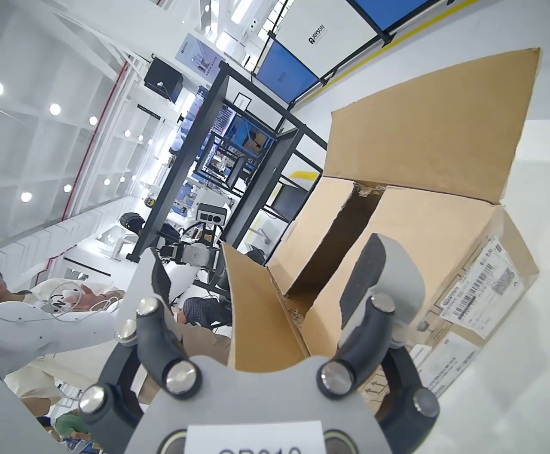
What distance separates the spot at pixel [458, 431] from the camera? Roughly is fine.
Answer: Approx. 20 centimeters
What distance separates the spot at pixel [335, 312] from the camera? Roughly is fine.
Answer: Approx. 25 centimeters
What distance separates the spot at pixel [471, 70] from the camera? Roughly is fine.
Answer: Approx. 17 centimeters
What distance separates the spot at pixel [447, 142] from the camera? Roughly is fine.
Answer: Approx. 19 centimeters
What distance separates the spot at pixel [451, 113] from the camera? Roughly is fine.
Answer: Approx. 19 centimeters
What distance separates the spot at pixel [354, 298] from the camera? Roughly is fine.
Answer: Approx. 8 centimeters
